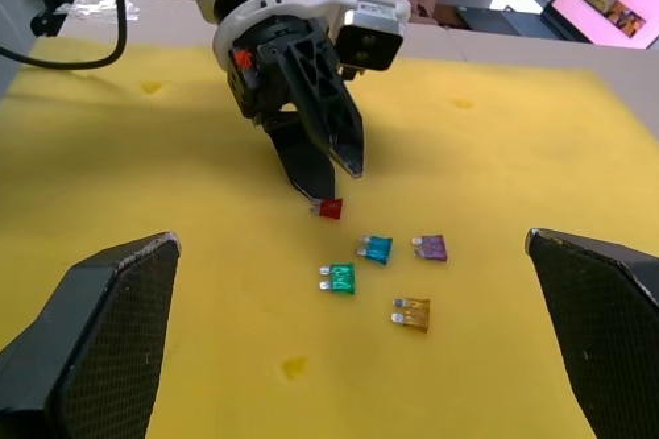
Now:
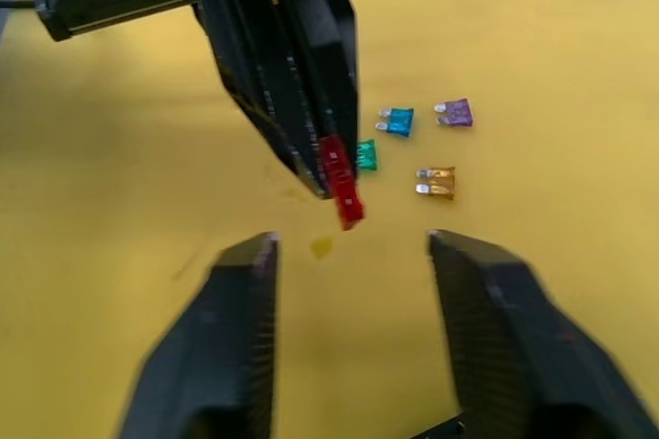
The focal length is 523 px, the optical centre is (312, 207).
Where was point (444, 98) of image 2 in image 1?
[421, 232]
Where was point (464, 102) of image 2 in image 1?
[440, 238]
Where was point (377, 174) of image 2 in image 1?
[355, 299]
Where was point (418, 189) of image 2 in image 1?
[393, 317]
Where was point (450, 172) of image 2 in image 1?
[424, 304]
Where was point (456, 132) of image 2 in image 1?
[431, 266]
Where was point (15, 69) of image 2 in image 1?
[1, 145]
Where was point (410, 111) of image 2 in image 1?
[389, 240]
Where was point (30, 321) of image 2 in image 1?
out of view
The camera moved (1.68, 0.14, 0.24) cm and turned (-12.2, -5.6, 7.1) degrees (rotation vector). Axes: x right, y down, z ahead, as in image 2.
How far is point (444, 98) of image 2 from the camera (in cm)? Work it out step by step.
In image 1: (421, 232)
Lens distortion: small
Without the rotation = (421, 232) rotated by (12.2, 5.6, -7.1) degrees = (473, 102)
Shift in x = 473 - 444 = 29 px
Pixels from centre = 473 - 312 = 161 px
Depth = (focal length * move right - pixels from centre * move ahead) / shift = (523 * 1.68 - 161 * 0.24) / 29 = (878.64 - 38.64) / 29 = 840 / 29 = 29.0 cm
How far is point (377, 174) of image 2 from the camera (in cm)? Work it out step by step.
In image 1: (355, 299)
Lens distortion: small
Without the rotation = (355, 299) rotated by (12.2, 5.6, -7.1) degrees = (410, 178)
Shift in x = 410 - 377 = 33 px
Pixels from centre = 410 - 312 = 98 px
Depth = (focal length * move right - pixels from centre * move ahead) / shift = (523 * 1.68 - 98 * 0.24) / 33 = (878.64 - 23.52) / 33 = 855.12 / 33 = 25.9 cm
